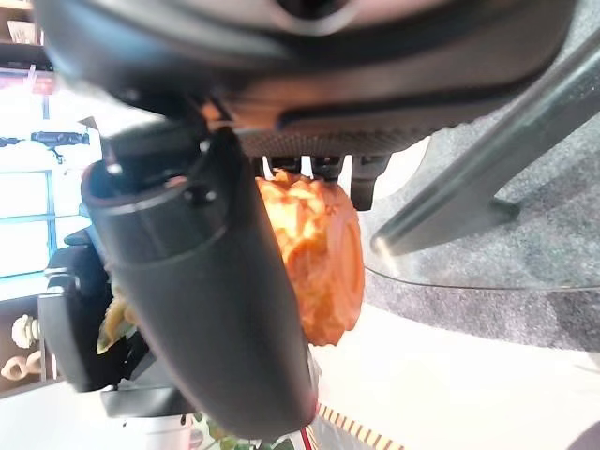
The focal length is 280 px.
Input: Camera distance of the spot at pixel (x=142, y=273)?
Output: 6.3 centimeters.
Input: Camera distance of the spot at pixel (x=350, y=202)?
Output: 12.5 centimeters.
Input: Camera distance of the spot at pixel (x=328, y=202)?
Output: 11.9 centimeters.
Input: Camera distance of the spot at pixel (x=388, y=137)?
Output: 7.0 centimeters.
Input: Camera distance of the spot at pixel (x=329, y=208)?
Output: 11.7 centimeters.
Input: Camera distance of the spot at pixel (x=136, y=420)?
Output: 17.7 centimeters.
